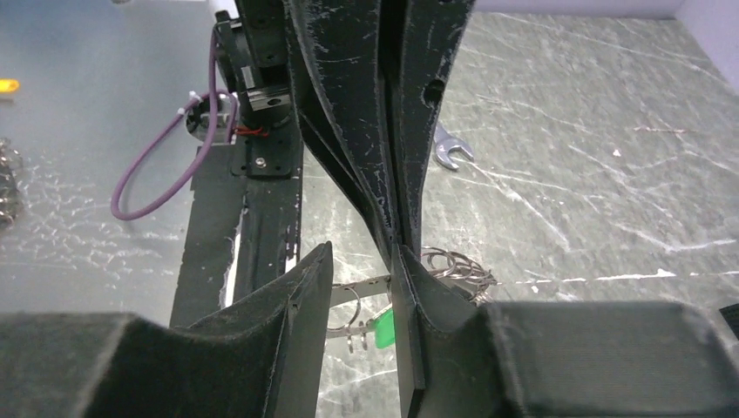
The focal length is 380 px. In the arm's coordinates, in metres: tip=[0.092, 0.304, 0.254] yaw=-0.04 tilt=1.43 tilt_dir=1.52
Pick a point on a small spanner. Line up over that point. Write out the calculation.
Small spanner: at (447, 144)
Spot straight below the gripper: (349, 365)
Offset right in the image: about 0.117 m
Offset up in the image: about 0.275 m
Image right, in the arm's axes = (cos(yaw), sin(yaw)) = (cos(-0.04), sin(-0.04)) = (0.999, -0.040)
Image up, in the arm's axes = (-sin(yaw), cos(yaw)) = (0.040, 0.999)
Move = offset right * image right + offset up * image up = 0.117 * (0.999, -0.040) + 0.275 * (0.040, 0.999) = (0.128, 0.270) m
Goal = tip + move = (0.092, 0.304) + (0.128, 0.270) = (0.220, 0.574) m
Distance to move = sqrt(0.128^2 + 0.270^2) = 0.299 m
Lined up before moving (within 0.02 m)? 0.299 >= 0.02, so no
